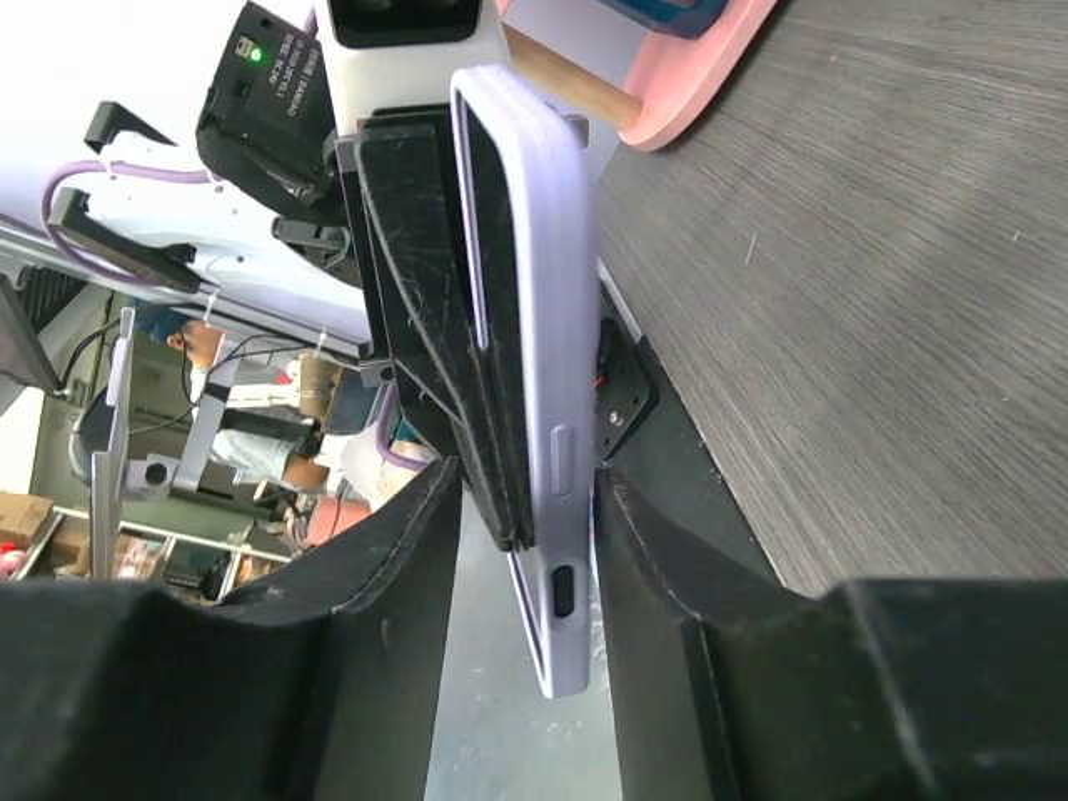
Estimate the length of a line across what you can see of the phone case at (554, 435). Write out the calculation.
True size: about 14.4 cm
Endpoints: (514, 75), (583, 687)
Size in pixels = sqrt((583 - 514)^2 + (687 - 75)^2) = 616 px
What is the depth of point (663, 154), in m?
0.573
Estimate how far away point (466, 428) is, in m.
0.184
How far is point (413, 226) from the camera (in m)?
0.187
